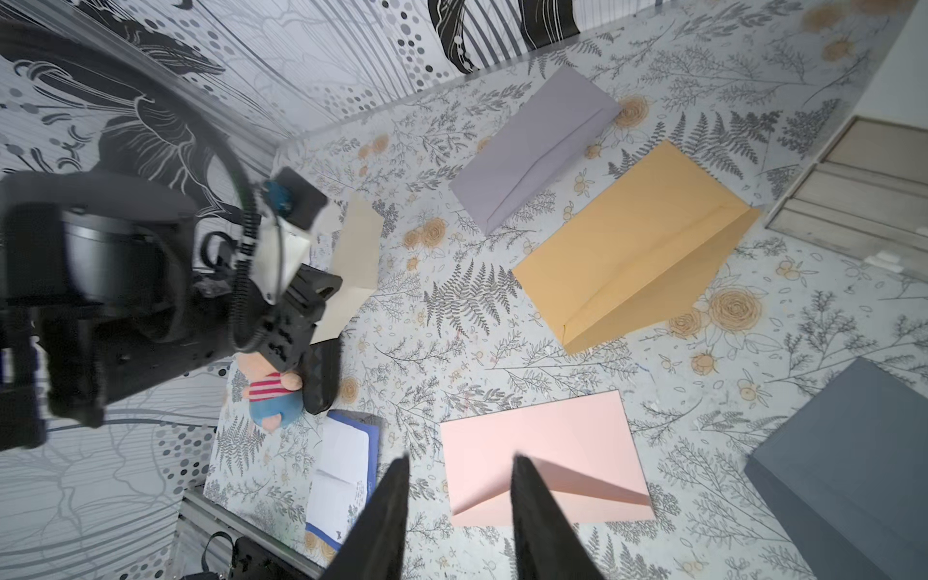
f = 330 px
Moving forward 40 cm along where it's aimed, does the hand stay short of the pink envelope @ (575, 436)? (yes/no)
No
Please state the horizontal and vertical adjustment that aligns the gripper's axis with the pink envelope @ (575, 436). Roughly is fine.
Right: 5 in, then down: 8 in
